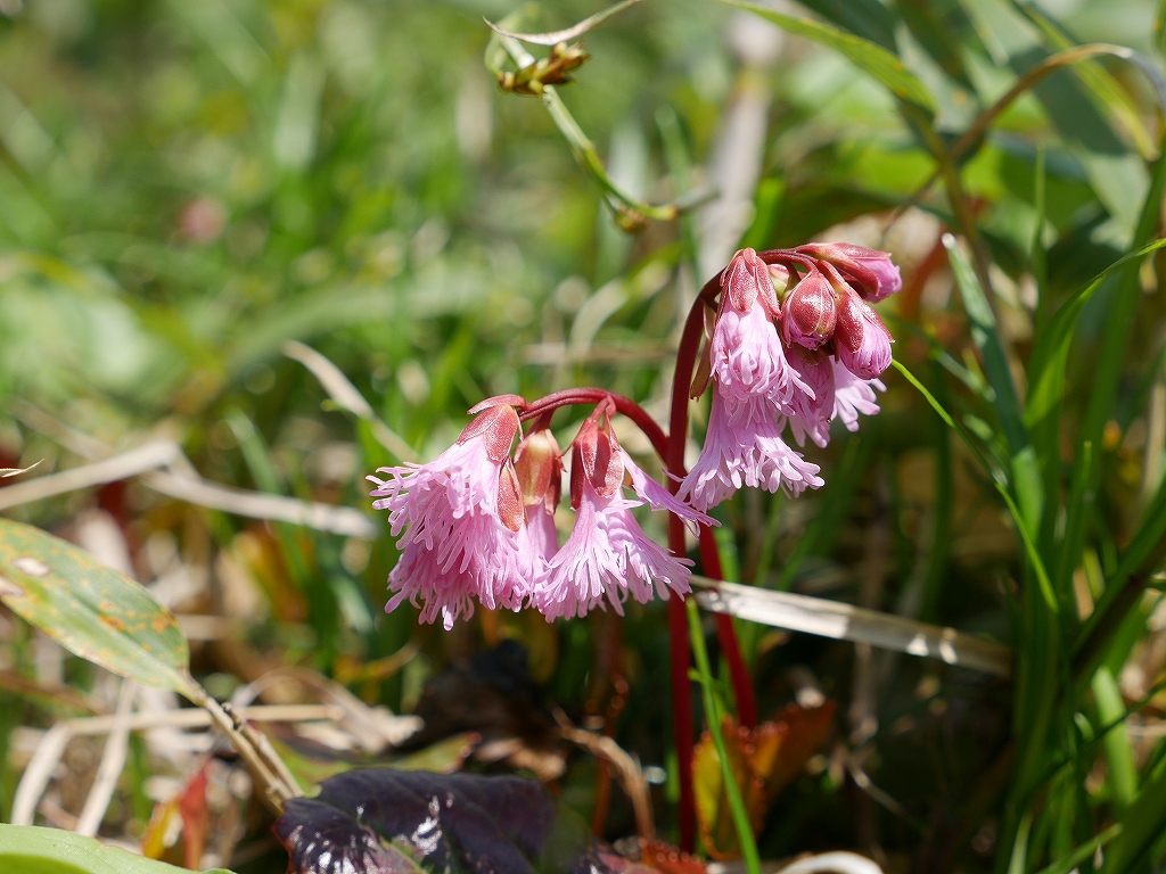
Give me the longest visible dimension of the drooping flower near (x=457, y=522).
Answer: 20 millimetres
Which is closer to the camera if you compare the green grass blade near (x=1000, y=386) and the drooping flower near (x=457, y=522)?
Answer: the drooping flower
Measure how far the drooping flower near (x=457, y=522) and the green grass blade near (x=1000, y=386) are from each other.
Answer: 63 millimetres
